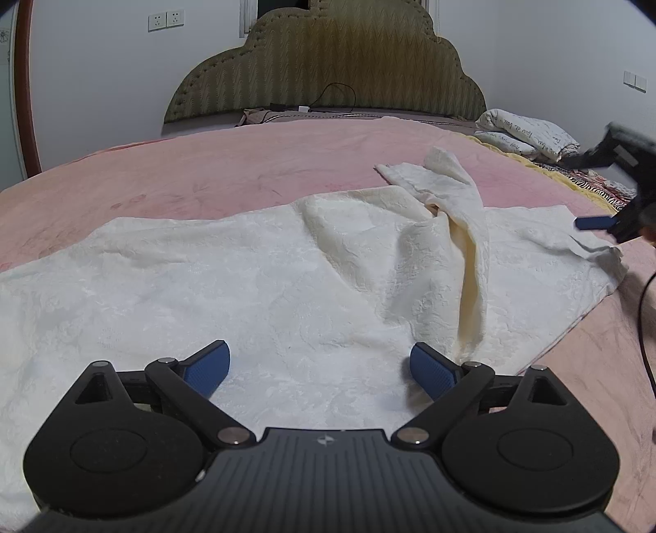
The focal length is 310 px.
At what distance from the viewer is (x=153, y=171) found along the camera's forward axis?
0.377 m

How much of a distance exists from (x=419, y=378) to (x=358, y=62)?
1.640 meters

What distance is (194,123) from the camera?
1.208m

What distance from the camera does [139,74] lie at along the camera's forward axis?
0.953m

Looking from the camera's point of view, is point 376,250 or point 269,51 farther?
point 269,51

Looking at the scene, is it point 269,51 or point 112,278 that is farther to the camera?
point 269,51

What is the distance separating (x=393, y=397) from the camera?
133 mm

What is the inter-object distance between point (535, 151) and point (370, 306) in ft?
3.133

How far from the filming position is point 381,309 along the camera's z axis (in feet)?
0.579

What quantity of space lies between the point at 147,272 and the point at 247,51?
1.398 metres

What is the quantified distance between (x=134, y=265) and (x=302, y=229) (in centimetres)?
12.7

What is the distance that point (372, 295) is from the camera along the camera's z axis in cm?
18.3

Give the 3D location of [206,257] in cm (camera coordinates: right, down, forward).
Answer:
(-8.0, -1.3, 19.3)

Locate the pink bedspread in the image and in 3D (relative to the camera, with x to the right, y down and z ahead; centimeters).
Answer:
(246, 164), at (-11.3, -16.1, 40.6)

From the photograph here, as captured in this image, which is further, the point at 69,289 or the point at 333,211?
the point at 333,211

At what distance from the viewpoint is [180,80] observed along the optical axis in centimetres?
105.8

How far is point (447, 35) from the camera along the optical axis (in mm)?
1337

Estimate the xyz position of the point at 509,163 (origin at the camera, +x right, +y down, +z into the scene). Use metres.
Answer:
(0.406, -0.251, 0.549)
